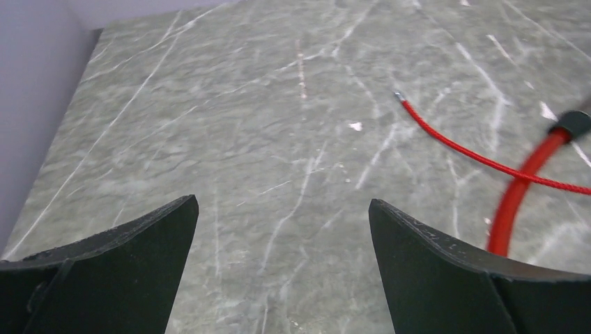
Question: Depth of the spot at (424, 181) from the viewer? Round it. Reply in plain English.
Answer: Estimated at 0.25 metres.

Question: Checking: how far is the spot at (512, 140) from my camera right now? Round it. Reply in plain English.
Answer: Depth: 0.27 metres.

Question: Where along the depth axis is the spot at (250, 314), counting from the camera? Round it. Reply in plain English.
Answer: Estimated at 0.21 metres.

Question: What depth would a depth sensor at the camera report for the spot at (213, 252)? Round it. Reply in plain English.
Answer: The camera is 0.24 metres from the spot at (213, 252).

